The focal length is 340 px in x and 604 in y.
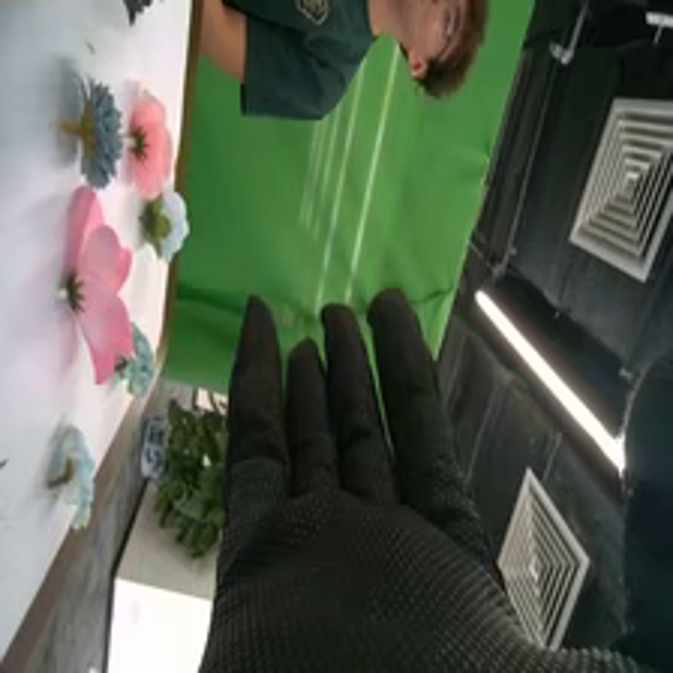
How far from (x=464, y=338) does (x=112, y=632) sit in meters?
3.225

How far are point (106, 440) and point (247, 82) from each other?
60.5 cm

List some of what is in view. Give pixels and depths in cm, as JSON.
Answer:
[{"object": "blue flower", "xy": [100, 133], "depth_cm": 19.7}]

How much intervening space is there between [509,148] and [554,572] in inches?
78.08

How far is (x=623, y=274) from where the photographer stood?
1.988 metres

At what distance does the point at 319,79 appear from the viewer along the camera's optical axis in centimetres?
83.5

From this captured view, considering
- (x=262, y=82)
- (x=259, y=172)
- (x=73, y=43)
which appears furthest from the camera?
(x=259, y=172)

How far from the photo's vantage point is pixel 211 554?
3.002m

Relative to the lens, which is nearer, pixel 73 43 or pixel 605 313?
pixel 73 43

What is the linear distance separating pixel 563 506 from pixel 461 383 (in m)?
1.001

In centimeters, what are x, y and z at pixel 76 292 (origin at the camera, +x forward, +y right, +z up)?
(22.0, -17.2, 1.5)

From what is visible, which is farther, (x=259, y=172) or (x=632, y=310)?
(x=632, y=310)

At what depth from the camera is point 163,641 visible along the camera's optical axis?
2.803 metres

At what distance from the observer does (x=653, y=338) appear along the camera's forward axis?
5.969 feet

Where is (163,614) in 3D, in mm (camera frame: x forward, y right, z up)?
(2770, -1447, -1297)

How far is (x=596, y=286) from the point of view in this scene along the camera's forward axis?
2.127m

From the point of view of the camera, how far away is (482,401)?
2710mm

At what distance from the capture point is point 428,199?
154.5 centimetres
